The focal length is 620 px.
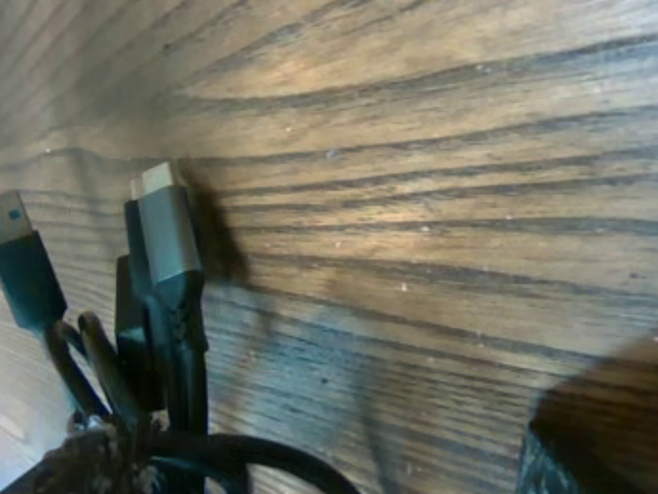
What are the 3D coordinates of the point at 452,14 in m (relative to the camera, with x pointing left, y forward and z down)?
(-0.017, 0.082, -0.031)

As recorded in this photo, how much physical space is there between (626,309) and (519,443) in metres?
0.03

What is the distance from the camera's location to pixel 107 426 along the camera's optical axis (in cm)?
8.7

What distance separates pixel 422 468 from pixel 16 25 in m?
0.17

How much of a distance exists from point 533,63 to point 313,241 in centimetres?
5.7

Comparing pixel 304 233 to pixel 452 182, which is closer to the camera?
pixel 452 182

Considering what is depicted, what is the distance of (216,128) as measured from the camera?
13.0cm

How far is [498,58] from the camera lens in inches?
3.13

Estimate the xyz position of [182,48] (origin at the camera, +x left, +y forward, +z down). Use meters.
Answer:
(0.031, 0.128, -0.042)

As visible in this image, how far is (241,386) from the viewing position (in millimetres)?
163

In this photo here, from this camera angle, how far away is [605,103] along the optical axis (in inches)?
2.83

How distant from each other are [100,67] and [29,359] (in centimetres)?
21.5

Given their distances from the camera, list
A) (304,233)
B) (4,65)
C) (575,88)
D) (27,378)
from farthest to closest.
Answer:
(27,378) > (4,65) > (304,233) > (575,88)

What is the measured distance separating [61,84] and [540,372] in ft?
0.50

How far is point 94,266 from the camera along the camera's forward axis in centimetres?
20.8

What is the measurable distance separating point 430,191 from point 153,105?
7.9cm

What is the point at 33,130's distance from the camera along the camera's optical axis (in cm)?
20.5

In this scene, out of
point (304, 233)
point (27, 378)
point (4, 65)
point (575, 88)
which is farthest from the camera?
point (27, 378)

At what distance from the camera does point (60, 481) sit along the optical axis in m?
0.07

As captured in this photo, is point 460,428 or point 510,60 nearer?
point 510,60

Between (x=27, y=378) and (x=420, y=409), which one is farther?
(x=27, y=378)

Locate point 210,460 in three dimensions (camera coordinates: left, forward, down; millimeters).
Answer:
(22, 116, 39)

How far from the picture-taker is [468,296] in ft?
0.32
